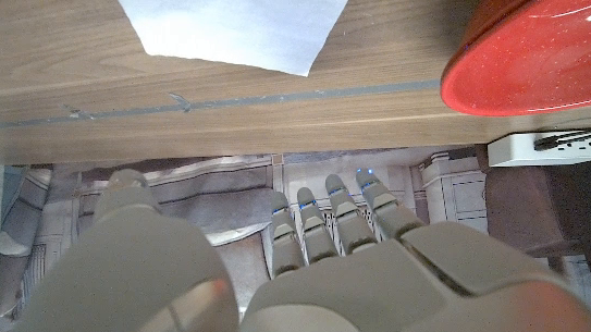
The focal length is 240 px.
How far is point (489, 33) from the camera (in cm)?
11.5
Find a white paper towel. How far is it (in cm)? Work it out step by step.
Location: (263, 29)
Opposite edges: (137, 33), (328, 33)
Size in pixels = 328 - 137 = 191 px
True size ≈ 15.1 cm
Depth = focal length * true size / size in pixels = 240 * 15.1 / 191 = 19.0 cm
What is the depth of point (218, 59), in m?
0.23
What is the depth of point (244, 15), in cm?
17.7
